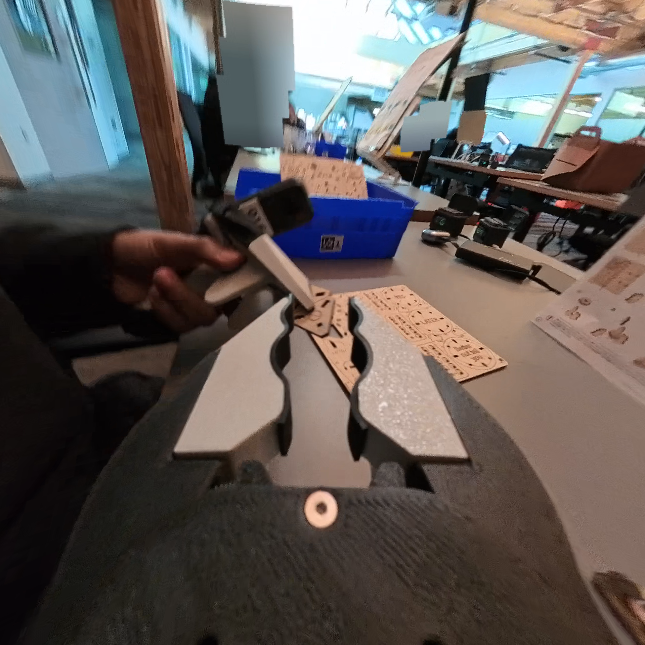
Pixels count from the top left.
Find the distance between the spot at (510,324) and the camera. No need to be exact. 0.4 m
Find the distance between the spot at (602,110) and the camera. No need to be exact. 4.7 m
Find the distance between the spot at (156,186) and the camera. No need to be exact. 1.6 m
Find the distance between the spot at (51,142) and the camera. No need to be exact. 3.3 m
